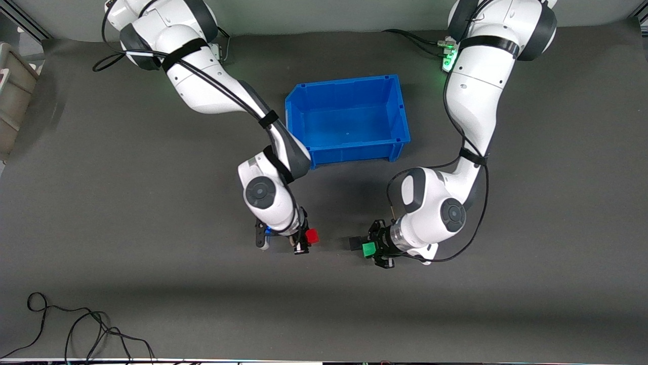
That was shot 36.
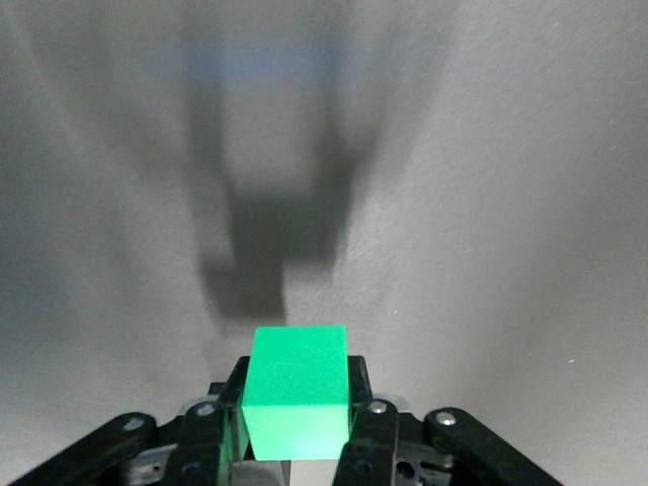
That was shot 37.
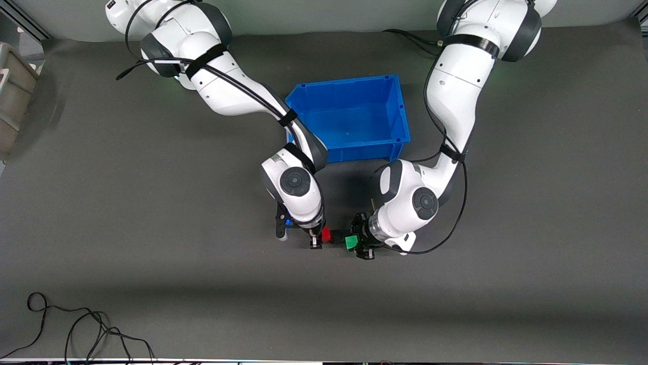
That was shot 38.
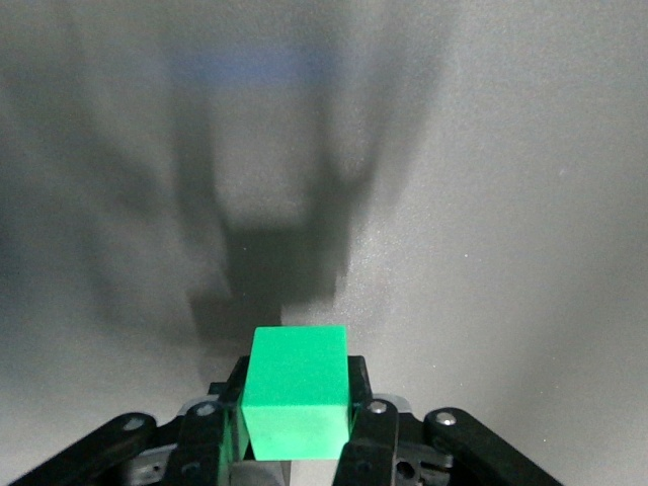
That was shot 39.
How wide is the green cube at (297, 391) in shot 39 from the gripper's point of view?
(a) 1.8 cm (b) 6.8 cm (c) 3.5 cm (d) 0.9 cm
(c) 3.5 cm

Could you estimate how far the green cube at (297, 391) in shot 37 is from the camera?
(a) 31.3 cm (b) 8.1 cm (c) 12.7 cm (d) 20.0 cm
(c) 12.7 cm

